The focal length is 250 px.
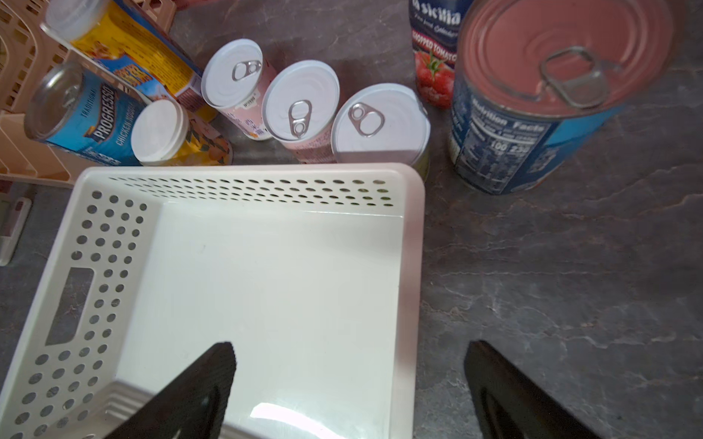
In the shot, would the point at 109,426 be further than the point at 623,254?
Yes

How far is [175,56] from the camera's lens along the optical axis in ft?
0.862

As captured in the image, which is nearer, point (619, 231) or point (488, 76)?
point (488, 76)

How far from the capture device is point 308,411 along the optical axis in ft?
0.708

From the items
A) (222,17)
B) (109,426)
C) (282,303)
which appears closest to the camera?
(282,303)

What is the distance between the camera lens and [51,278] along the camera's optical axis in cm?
23.0

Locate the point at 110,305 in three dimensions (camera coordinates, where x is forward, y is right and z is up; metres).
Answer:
(0.274, -0.268, -0.089)

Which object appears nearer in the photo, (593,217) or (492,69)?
(492,69)

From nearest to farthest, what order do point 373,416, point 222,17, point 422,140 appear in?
point 422,140, point 373,416, point 222,17

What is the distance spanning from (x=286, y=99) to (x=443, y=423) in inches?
10.79

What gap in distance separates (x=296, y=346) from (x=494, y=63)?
24.2cm

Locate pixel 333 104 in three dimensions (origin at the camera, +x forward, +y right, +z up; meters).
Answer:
(0.206, -0.015, 0.089)

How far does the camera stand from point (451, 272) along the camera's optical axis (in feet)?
0.691

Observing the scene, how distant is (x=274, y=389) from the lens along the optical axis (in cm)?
22.8

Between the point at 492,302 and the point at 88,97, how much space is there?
0.406 metres

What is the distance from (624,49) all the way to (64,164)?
0.526 m

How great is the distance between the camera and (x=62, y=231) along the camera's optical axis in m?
0.238

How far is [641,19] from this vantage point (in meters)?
0.110

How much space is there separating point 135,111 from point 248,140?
0.126 meters

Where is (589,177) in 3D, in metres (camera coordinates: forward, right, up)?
(0.198, 0.184, 0.030)

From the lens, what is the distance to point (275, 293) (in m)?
0.248

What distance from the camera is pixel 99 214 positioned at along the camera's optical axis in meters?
0.259

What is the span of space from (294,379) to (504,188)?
0.229 metres
